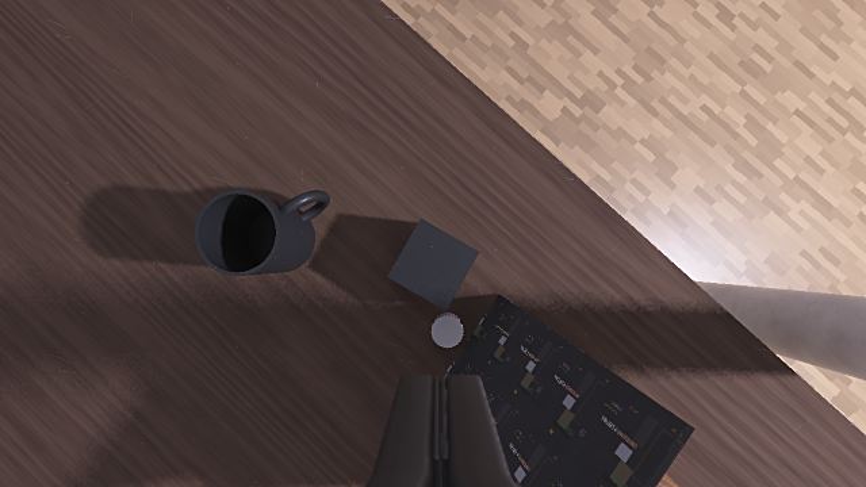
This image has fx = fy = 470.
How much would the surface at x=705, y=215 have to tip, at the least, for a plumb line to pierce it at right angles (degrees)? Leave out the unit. 0
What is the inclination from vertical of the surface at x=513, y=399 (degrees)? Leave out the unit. 19
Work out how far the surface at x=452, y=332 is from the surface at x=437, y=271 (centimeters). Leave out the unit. 7
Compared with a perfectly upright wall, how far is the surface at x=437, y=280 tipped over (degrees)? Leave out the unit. 90
